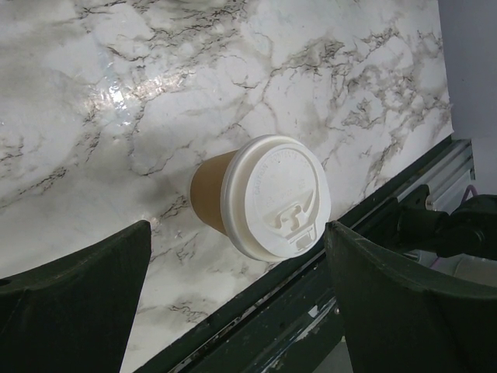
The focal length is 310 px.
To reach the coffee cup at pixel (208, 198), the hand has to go left.
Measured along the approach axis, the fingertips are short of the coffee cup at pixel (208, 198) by 5.8 cm.
